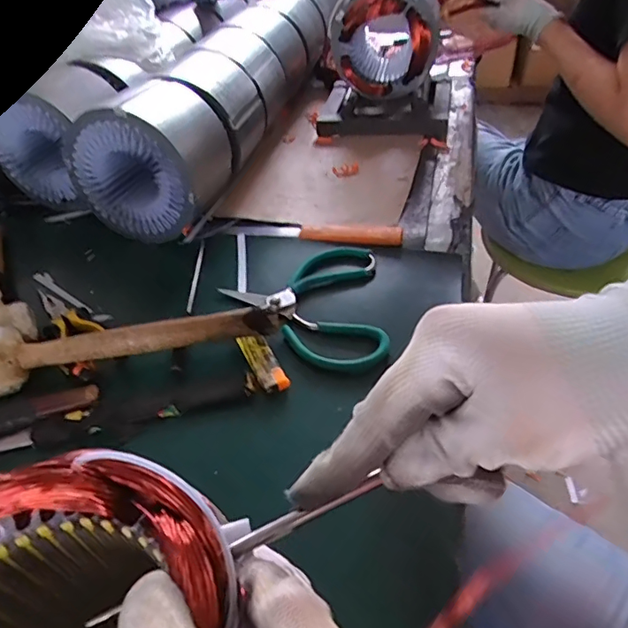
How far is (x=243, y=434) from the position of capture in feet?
1.315

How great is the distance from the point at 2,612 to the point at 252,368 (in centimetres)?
24.7

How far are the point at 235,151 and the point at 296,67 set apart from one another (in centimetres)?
35.1

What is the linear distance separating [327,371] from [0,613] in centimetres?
27.4

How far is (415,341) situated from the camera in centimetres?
19.4

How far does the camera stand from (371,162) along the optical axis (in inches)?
29.34

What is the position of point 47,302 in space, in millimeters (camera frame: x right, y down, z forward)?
(-276, -12, 521)

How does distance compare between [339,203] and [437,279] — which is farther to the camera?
[339,203]

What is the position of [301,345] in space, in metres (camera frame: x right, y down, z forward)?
(-0.012, 0.028, 0.456)

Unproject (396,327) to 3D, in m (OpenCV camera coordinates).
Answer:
(0.077, 0.013, 0.471)

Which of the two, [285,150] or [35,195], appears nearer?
[35,195]

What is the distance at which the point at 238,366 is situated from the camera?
441 millimetres

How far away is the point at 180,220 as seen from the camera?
22.58 inches

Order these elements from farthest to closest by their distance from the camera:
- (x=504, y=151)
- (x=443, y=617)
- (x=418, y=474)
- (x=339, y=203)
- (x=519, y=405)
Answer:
(x=504, y=151), (x=339, y=203), (x=443, y=617), (x=418, y=474), (x=519, y=405)

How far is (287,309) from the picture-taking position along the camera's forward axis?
488mm

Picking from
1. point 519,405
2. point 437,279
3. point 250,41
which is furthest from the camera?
point 250,41

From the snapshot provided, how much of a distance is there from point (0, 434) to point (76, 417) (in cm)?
6.3

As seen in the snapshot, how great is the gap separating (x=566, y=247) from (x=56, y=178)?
876mm

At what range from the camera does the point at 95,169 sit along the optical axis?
0.565m

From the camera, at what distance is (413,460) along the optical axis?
0.652ft

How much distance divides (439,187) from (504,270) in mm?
469

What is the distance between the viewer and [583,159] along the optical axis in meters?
1.011

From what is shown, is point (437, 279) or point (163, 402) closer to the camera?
point (163, 402)
